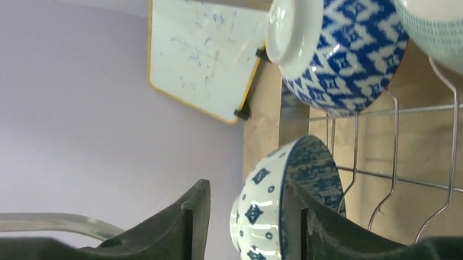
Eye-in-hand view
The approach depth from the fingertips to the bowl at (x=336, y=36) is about 8 cm.
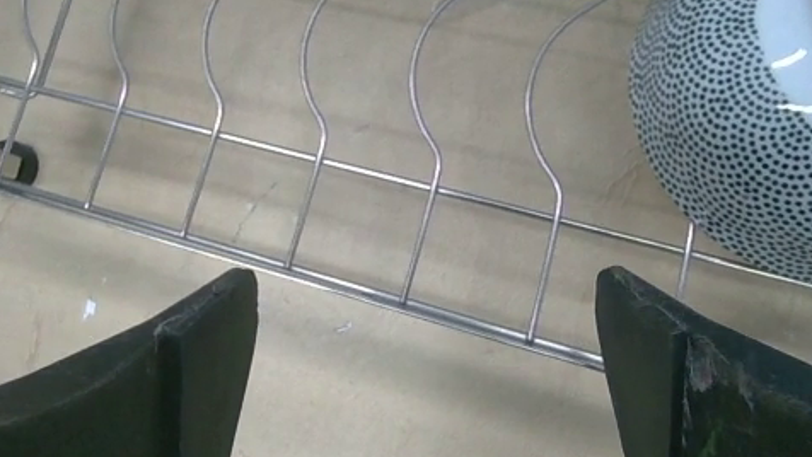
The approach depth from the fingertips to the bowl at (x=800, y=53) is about 4 cm.
